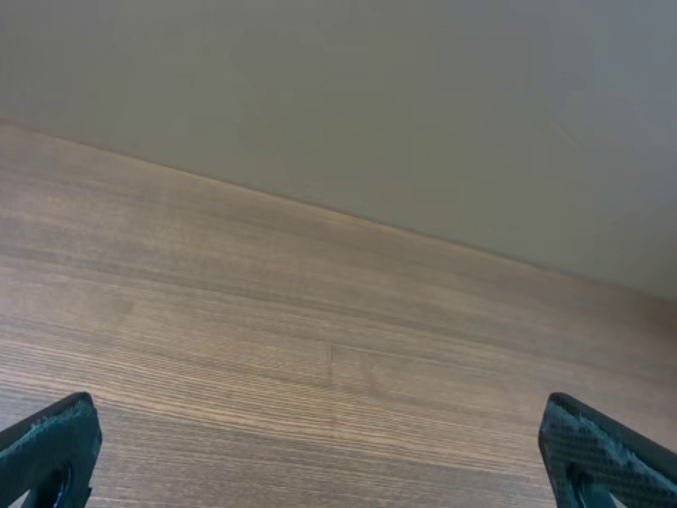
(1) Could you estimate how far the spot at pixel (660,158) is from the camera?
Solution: About 62.7 centimetres from the camera.
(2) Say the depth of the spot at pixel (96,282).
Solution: Close to 36.0 centimetres.
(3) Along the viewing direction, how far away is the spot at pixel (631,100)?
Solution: Close to 58.0 centimetres.
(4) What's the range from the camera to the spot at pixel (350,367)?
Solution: Approximately 37.6 centimetres.
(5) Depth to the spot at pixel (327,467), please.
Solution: Maybe 28.8 centimetres.
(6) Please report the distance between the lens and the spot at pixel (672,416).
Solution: The spot at pixel (672,416) sits about 47.1 centimetres away.
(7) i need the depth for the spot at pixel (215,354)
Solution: I'd say 33.8 centimetres.
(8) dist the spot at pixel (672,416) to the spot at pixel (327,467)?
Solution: I get 39.3 centimetres.
